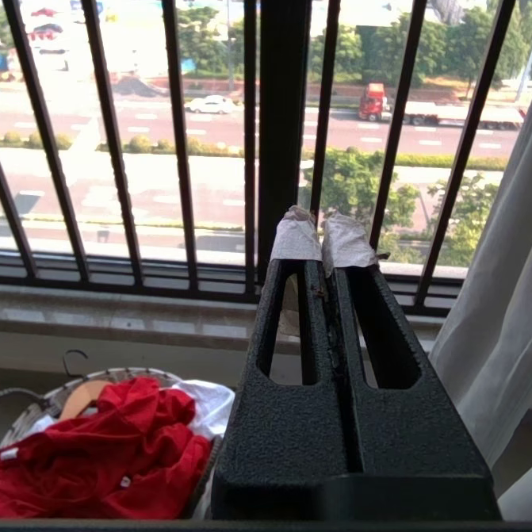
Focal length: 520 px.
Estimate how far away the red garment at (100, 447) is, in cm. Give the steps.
True size: about 27.1 cm
Endpoints: (11, 446), (209, 449)
Size in pixels = sqrt((209 - 11)^2 + (449 - 446)^2) = 198 px
Depth = focal length * true size / size in pixels = 520 * 27.1 / 198 = 71.2 cm
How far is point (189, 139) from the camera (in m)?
1.017
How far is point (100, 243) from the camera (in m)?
1.245
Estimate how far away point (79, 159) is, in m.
1.080
